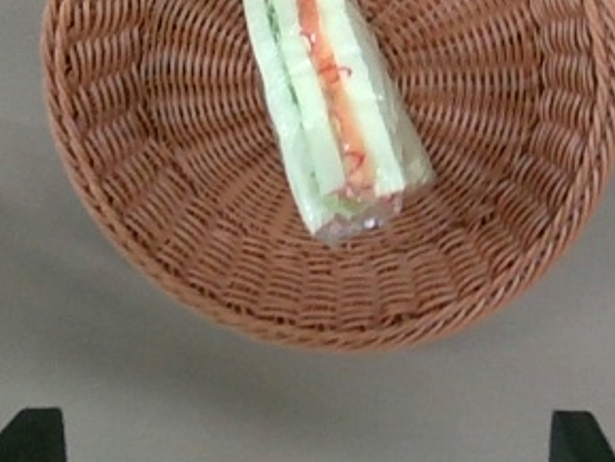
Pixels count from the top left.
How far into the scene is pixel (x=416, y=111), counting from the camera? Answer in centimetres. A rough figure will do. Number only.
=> 44
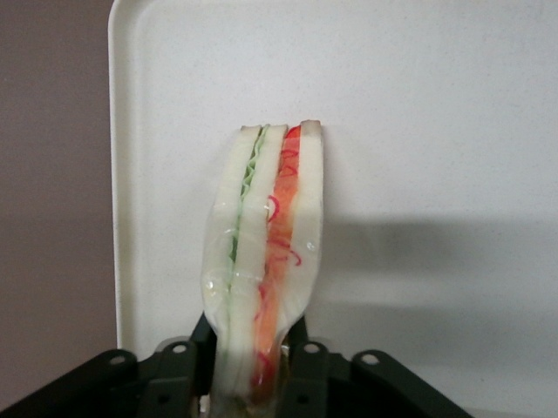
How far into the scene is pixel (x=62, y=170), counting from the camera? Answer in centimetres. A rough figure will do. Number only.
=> 22
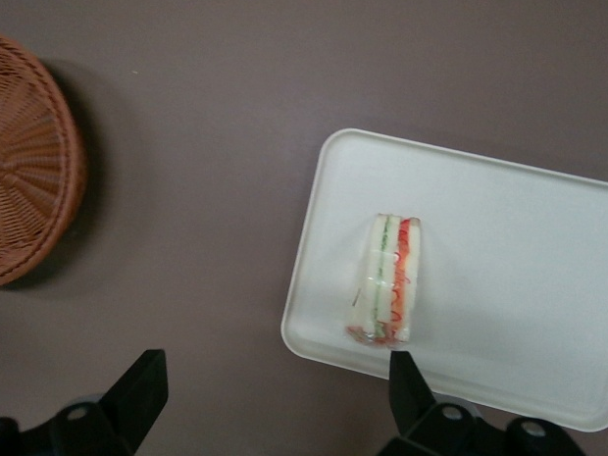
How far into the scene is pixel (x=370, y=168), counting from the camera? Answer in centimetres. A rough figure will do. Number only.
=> 42
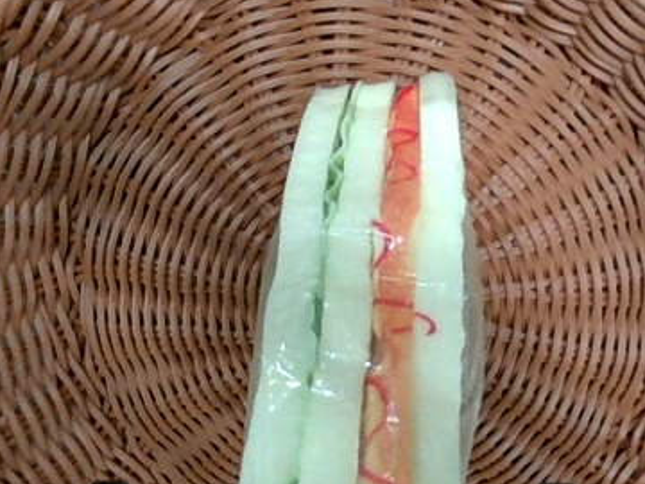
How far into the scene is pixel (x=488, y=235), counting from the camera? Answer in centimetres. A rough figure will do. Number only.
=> 24
